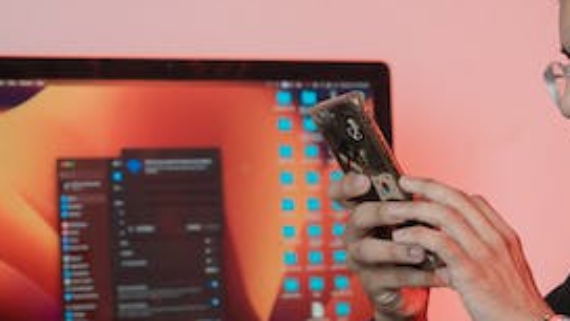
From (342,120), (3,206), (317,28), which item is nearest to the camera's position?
(342,120)

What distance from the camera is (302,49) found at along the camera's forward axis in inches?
93.6

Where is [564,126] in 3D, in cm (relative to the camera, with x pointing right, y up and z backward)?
(42, 5, -254)

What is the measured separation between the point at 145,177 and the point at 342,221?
26cm

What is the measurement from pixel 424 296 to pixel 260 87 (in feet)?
1.62

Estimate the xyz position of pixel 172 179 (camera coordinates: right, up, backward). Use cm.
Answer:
(-14, -2, -206)

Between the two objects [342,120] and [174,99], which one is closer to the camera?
[342,120]

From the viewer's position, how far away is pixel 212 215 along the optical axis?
2073mm

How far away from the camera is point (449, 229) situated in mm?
1503

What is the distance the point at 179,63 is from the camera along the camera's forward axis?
2.06 meters

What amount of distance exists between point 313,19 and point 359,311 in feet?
1.53

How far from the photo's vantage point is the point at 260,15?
7.72 ft

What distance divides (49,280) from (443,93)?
2.37 ft

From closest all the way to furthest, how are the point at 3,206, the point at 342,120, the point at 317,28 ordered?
the point at 342,120 → the point at 3,206 → the point at 317,28

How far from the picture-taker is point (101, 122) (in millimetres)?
2038

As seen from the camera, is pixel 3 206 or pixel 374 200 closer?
pixel 374 200

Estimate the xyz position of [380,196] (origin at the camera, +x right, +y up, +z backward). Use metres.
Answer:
(0.09, -0.03, -1.61)

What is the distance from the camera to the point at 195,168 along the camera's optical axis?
2069mm

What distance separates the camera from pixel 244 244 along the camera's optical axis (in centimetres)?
208

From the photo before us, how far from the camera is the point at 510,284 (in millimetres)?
1462

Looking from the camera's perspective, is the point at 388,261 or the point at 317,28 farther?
the point at 317,28

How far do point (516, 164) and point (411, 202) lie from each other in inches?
38.7

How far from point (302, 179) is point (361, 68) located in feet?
0.52
